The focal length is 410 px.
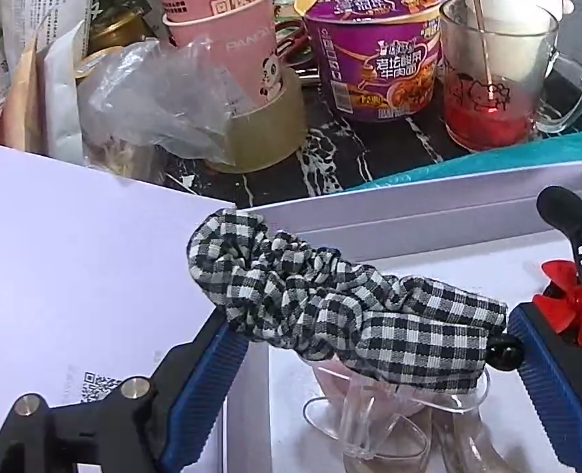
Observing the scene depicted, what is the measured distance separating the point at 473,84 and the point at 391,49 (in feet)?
0.23

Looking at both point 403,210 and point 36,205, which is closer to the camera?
point 36,205

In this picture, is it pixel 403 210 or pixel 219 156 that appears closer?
pixel 403 210

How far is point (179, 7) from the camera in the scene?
237 millimetres

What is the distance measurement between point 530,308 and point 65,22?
38.3 cm

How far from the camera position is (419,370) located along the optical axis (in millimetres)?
94

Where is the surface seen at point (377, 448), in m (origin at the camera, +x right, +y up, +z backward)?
(0.027, -0.076, -0.129)

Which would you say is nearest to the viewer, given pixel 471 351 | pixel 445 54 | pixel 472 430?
pixel 471 351

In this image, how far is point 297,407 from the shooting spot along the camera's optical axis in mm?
194

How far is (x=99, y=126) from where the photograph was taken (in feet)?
0.71

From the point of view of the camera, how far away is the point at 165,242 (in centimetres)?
18.1

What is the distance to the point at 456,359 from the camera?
3.58 inches

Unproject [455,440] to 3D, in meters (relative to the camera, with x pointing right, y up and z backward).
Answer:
(0.059, -0.081, -0.135)

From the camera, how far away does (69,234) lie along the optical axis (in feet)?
0.54

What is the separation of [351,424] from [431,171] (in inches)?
7.85

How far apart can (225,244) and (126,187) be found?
0.11 metres

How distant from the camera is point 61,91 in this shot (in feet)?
0.71

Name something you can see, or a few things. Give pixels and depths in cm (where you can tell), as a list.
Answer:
- checked scrunchie [337,310]: 10.1 cm
- clear clips [409,437]
